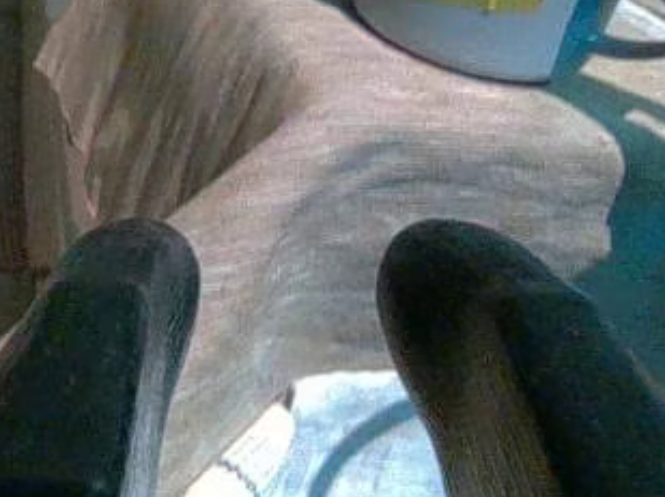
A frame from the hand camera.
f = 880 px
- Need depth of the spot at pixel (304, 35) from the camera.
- 25 centimetres
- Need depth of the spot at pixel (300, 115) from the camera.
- 22 centimetres
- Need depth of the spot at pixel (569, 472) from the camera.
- 6 centimetres
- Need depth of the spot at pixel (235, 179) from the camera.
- 22 centimetres
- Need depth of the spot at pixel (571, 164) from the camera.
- 25 centimetres
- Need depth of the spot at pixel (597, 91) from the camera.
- 28 centimetres
